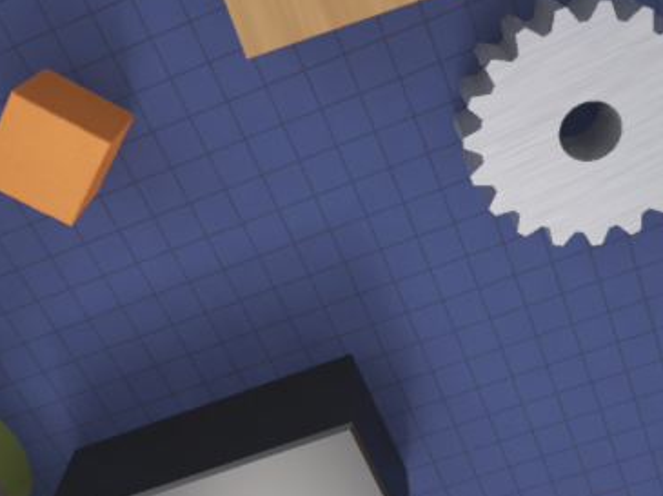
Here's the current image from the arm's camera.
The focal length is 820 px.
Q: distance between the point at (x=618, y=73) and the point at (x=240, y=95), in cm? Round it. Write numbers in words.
eight centimetres
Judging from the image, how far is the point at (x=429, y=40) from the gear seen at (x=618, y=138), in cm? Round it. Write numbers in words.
four centimetres
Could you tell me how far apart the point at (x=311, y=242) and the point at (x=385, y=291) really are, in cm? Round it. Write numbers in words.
two centimetres
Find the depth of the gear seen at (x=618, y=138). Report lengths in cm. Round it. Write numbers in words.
seventeen centimetres
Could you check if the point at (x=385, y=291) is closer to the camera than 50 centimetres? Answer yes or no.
yes
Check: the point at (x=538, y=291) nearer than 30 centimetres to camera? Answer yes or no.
yes
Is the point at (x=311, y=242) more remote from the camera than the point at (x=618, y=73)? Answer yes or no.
yes
